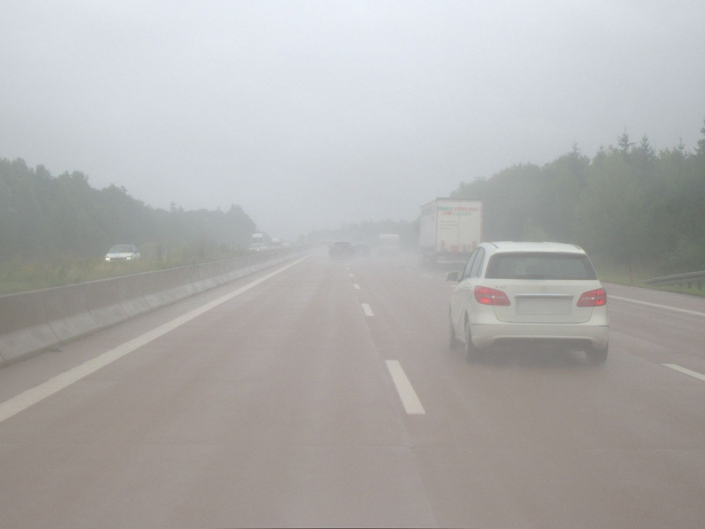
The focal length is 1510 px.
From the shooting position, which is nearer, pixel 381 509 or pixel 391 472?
pixel 381 509

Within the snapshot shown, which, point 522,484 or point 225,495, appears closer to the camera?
point 225,495

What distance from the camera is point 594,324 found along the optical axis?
17017 mm

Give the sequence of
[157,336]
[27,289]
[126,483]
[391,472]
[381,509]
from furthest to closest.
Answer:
[157,336] > [27,289] > [391,472] > [126,483] > [381,509]

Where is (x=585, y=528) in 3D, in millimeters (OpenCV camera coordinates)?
(1278, 1439, 8300)

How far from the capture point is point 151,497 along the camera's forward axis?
897 cm

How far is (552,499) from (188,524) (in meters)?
2.35

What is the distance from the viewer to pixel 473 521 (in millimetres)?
8431

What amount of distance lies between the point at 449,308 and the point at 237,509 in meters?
8.51

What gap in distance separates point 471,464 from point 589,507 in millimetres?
1901

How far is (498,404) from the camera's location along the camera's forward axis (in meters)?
17.1

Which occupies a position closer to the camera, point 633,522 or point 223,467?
point 633,522

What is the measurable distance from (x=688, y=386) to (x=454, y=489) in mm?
8295

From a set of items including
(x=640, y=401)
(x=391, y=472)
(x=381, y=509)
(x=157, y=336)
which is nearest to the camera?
(x=381, y=509)

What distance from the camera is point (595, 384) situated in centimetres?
1675

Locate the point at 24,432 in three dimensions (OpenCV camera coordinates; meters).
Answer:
(-2.61, 1.32, 11.98)

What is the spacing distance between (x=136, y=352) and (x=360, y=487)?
1111cm

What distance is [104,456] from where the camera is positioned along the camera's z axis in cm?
1065

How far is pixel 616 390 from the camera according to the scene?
16988 mm

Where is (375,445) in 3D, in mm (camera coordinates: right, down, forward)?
(170, 1358, 11387)

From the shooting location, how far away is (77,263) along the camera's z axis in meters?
24.1

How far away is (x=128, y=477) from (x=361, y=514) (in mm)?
1908

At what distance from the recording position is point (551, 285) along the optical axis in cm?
1707
